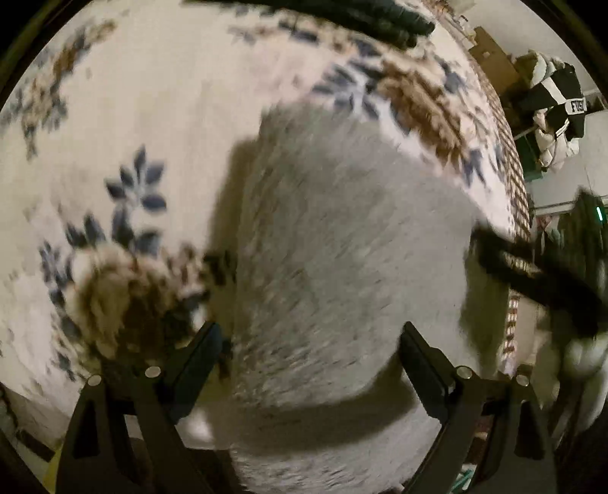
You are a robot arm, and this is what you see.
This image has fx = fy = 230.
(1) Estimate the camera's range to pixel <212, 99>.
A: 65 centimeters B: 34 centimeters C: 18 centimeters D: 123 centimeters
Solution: C
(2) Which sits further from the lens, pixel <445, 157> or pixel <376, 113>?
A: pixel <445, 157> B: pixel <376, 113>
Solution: A
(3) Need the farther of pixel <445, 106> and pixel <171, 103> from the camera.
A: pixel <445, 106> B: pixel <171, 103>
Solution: A
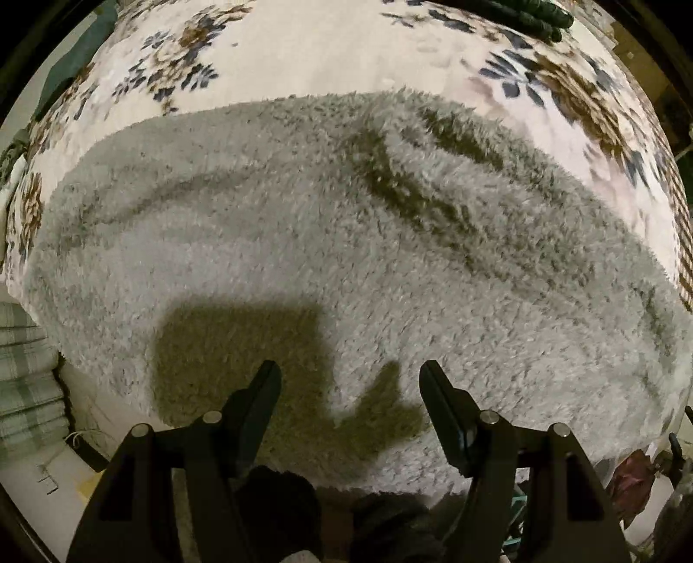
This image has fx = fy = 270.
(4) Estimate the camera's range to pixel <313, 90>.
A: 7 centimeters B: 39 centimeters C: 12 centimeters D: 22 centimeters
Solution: D
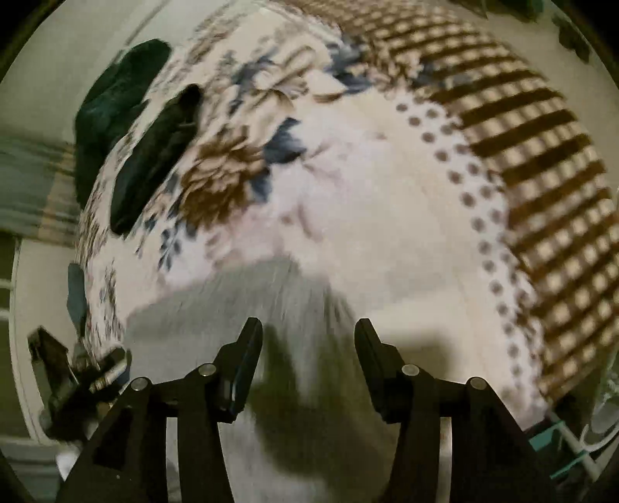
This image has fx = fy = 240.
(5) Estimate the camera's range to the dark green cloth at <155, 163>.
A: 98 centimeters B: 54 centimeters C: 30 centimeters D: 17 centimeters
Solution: C
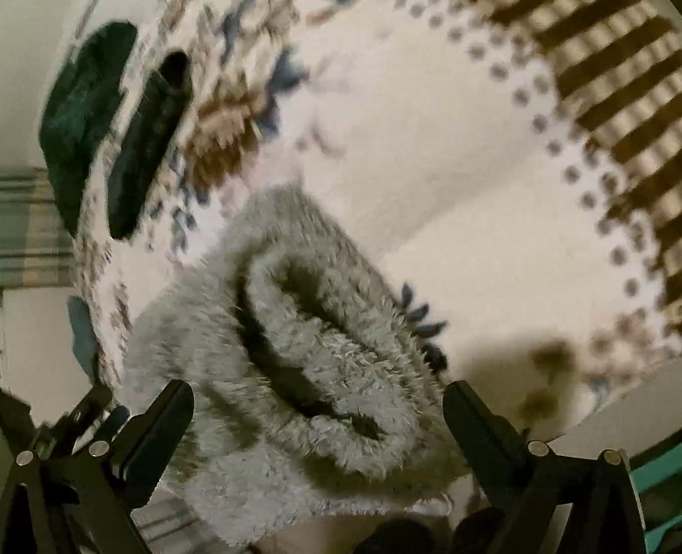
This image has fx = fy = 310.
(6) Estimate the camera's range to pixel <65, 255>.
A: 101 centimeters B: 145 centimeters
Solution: B
